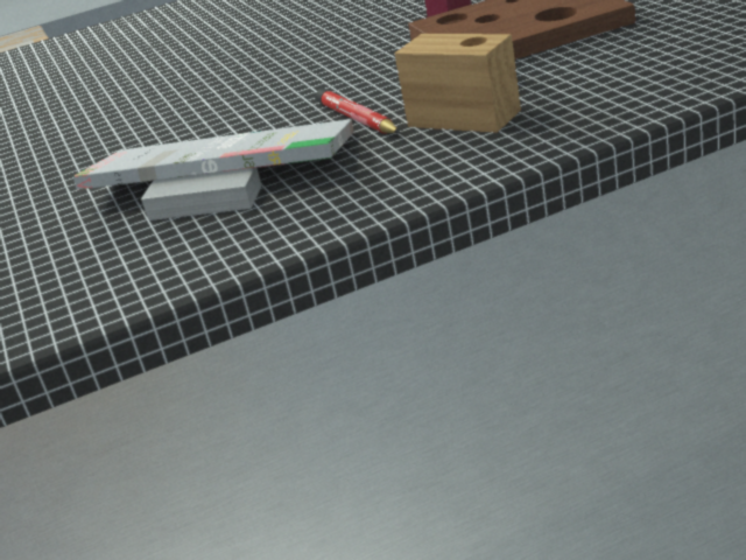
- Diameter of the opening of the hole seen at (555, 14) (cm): 3
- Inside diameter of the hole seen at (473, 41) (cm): 2
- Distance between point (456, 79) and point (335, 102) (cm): 12
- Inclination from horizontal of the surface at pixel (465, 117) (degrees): 90
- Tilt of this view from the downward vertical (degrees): 60
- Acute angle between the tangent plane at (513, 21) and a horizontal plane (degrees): 0
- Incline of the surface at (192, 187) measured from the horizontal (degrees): 1
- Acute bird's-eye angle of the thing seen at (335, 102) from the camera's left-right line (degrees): 60
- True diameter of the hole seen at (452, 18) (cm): 3
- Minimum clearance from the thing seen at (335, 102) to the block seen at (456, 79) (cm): 1
